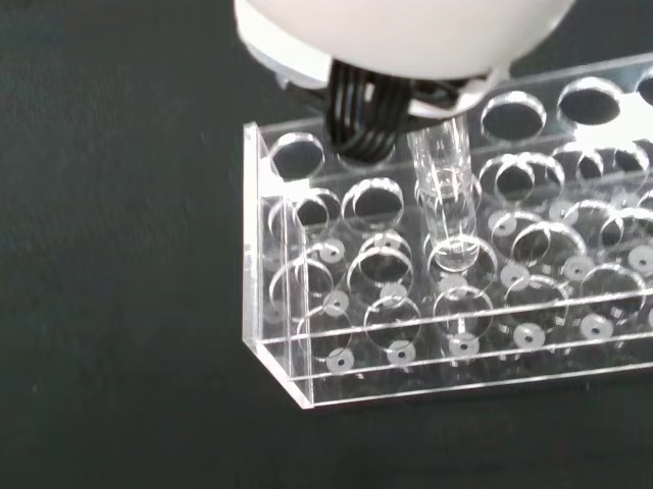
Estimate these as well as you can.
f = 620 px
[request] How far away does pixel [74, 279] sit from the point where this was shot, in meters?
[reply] Estimated at 0.305 meters.
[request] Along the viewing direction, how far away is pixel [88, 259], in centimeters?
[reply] About 30.9 centimeters.
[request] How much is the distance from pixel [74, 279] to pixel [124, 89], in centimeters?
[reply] Roughly 12.3 centimeters in a straight line.
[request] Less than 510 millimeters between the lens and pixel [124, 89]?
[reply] yep
